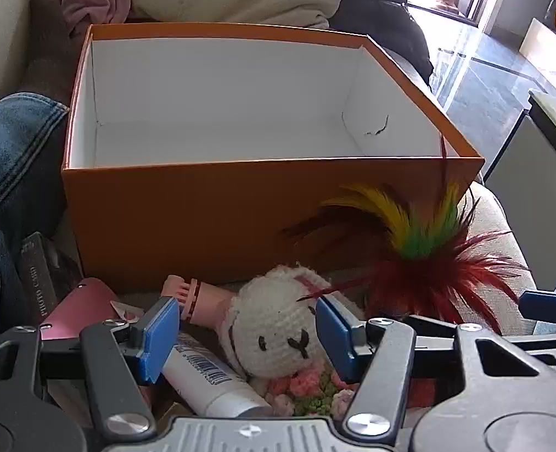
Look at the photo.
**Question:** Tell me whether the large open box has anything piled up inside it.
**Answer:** No, it looks empty

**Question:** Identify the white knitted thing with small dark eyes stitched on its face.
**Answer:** A crocheted stuffed toy

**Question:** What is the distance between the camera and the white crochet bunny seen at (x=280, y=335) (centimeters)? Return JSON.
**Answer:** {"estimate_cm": 21.1}

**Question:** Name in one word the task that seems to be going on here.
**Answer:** Tidying

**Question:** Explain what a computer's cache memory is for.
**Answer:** Cache memory keeps frequently used data close to the processor so it can be reached quickly.

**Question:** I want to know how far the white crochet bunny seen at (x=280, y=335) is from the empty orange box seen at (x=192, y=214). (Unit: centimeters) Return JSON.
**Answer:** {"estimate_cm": 8.4}

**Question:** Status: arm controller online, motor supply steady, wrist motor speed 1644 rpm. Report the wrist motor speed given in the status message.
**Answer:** 1644 rpm

